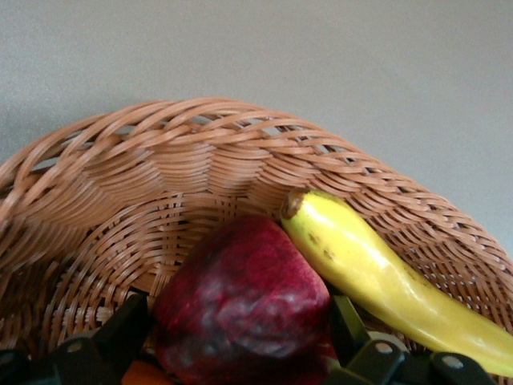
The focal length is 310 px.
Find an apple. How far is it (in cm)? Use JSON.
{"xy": [241, 297], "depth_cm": 12.3}
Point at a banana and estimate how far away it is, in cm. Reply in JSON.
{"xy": [361, 273], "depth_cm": 14.8}
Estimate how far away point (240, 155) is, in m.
0.135
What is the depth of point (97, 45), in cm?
16.0
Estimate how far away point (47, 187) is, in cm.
10.7
